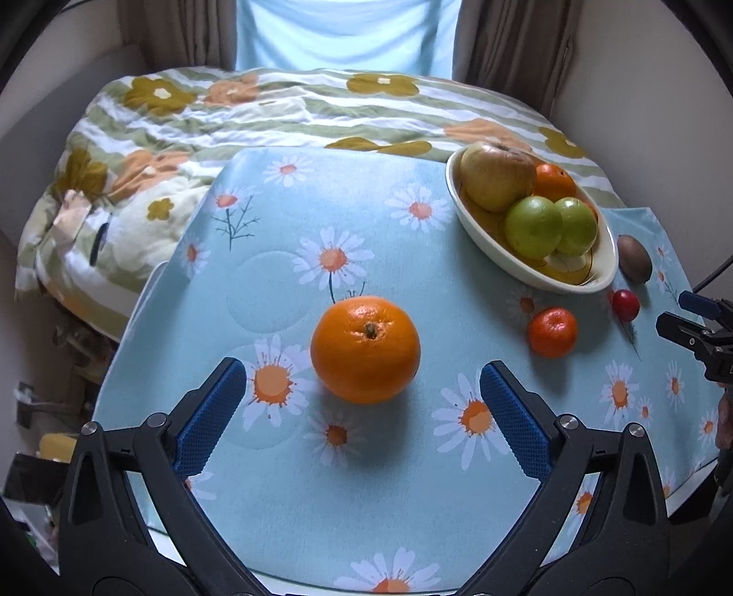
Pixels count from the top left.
Query: If someone said the large orange at (365,349) is to the right of the small tangerine at (552,332) in this photo, would they be wrong?
A: no
B: yes
Result: B: yes
Query: To centre the cream bowl at (481,239) in the shot, which way should the camera pan, right or left?
A: left
B: right
Result: B: right
Query: In the picture, if the small tangerine at (552,332) slid a little to the right, would the sideways gap between the small tangerine at (552,332) and the large orange at (365,349) widen?
A: no
B: yes
Result: B: yes
Query: To push the cream bowl at (481,239) aside, should the gripper travel along the right or left part of the frame?
A: right
B: left
Result: A: right
